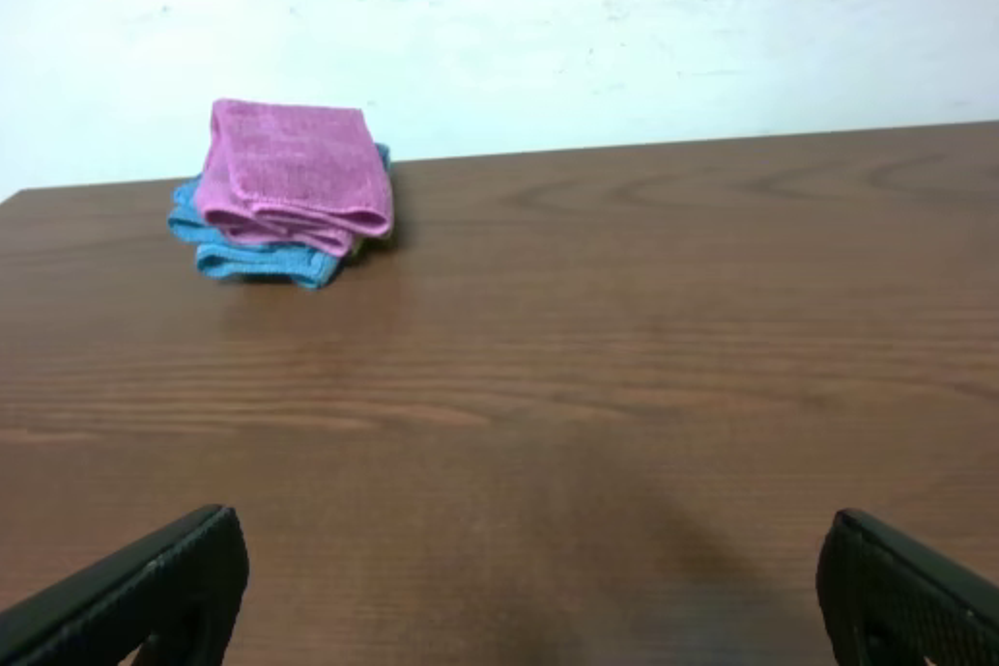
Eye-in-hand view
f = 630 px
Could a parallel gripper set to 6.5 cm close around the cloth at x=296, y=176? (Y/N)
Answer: N.
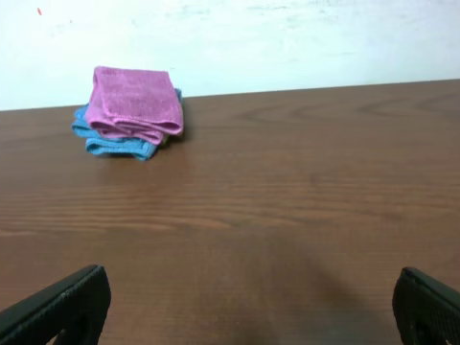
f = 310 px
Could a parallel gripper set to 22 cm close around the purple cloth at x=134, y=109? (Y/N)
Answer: Y.
